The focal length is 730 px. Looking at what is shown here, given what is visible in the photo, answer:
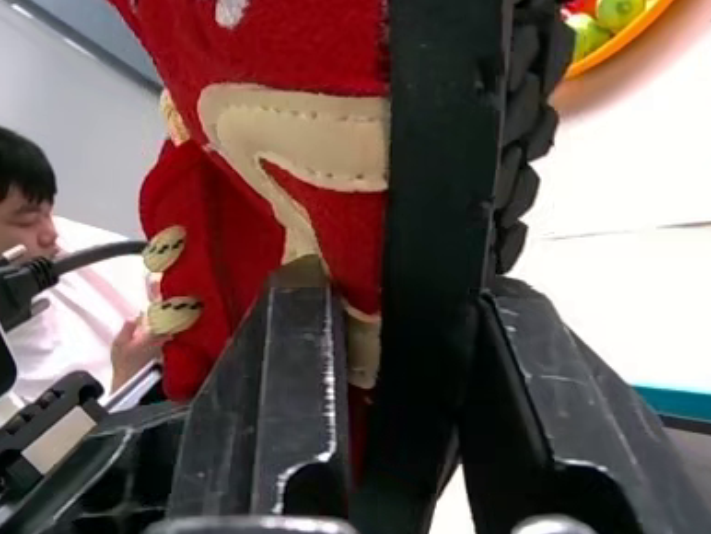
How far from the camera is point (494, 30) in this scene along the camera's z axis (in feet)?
0.226

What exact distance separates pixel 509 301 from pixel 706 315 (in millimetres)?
241

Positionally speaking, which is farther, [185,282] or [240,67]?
[185,282]

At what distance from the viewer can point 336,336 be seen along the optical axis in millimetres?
77

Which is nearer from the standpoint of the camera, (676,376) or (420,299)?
(420,299)

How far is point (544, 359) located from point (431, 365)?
14 mm

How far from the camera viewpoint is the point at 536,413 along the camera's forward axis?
0.218 ft

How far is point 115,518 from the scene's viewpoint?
0.144m

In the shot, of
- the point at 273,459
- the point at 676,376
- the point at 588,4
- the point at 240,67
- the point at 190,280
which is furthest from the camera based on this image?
the point at 588,4

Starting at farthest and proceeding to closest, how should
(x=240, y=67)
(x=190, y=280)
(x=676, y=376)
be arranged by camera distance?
(x=676, y=376), (x=190, y=280), (x=240, y=67)

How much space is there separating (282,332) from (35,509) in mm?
100

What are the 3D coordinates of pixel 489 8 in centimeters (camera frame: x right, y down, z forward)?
(1.3, -2.4, 6.8)

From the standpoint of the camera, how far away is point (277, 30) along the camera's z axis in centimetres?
7.8

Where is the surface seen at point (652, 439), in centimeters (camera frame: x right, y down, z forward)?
(2.6, 1.5, 6.5)

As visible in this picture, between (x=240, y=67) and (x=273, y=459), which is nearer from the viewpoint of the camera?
(x=273, y=459)

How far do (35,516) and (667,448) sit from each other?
0.417ft

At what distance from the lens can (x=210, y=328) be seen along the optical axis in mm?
138

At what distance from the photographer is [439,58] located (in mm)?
71

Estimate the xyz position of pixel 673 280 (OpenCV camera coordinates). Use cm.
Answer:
(13.7, 0.6, 31.6)

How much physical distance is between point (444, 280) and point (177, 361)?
0.079 metres

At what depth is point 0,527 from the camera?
5.78 inches

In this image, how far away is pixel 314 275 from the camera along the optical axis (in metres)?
0.089
